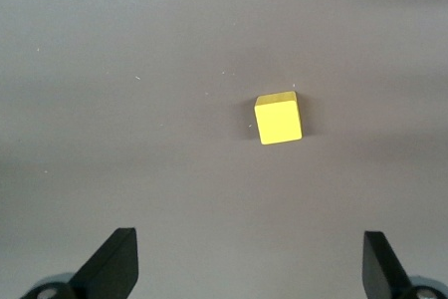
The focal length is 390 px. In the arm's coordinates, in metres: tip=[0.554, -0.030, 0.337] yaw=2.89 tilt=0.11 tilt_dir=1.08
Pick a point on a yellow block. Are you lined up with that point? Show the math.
Yellow block: at (275, 109)
Going straight down, the gripper lands at: (275, 86)
Error right in the image ≈ 0.001 m
Error up in the image ≈ -0.015 m
Image right, in the arm's axes = (cos(yaw), sin(yaw)) = (cos(2.89), sin(2.89)) = (-0.969, 0.249)
Image up, in the arm's axes = (-sin(yaw), cos(yaw)) = (-0.249, -0.969)
Move = error right × image right + error up × image up = 0.001 × (-0.969, 0.249) + (-0.015) × (-0.249, -0.969) = (0.003, 0.015) m
Goal = tip + move = (0.554, -0.030) + (0.003, 0.015) = (0.557, -0.015) m
Length of the move = √(0.003² + 0.015²) = 0.015 m
Lined up (within 0.02 m)? 0.015 < 0.02, so yes
